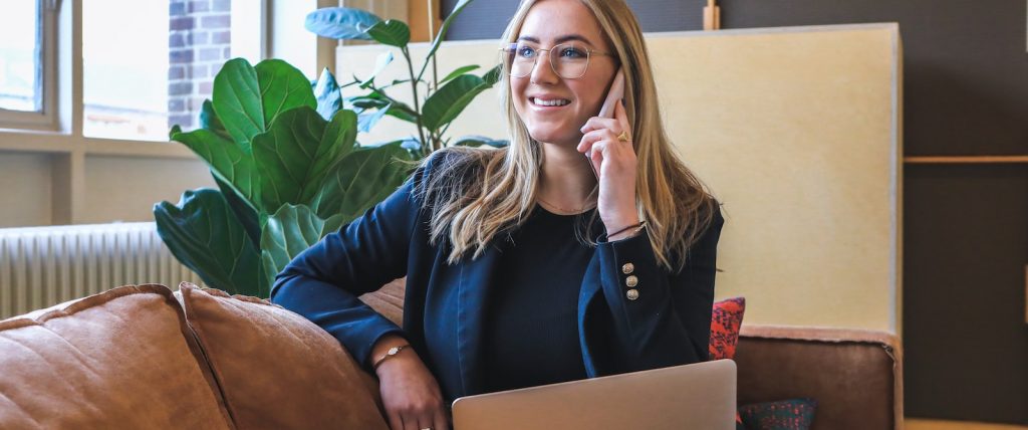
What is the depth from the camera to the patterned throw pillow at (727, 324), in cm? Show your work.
Edge pixels: (729, 298), (721, 359)
Actual size across the view ≈ 13.0 cm
Apparent size = √((729 − 721)² + (359 − 298)²) = 62 px
Focal length ≈ 960 px
Distance = focal length × actual size / apparent size = 960 × 13.0 / 62 = 201.3 cm
